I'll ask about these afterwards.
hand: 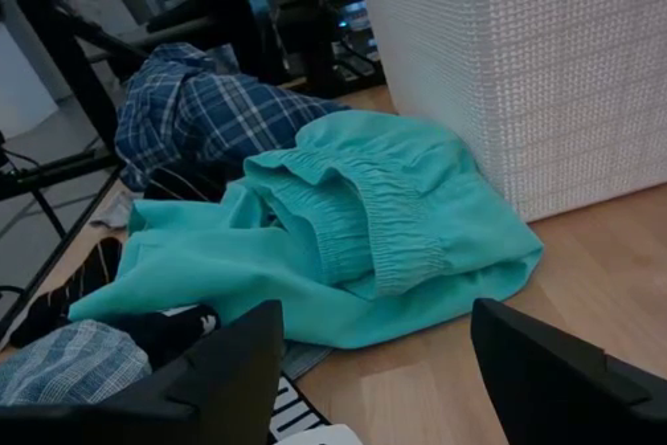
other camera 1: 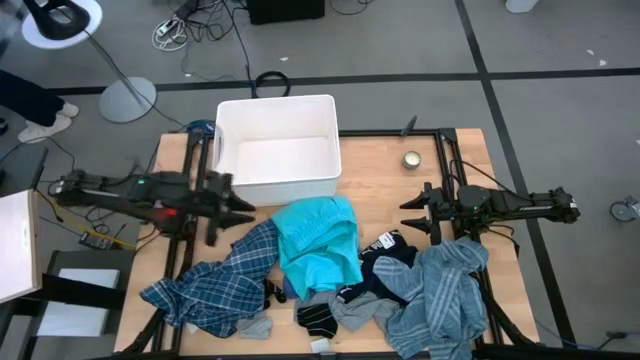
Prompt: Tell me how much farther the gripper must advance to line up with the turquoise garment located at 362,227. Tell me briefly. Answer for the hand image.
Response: 6.7 in from the fingertips.

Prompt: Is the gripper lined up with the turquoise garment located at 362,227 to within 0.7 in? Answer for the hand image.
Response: no

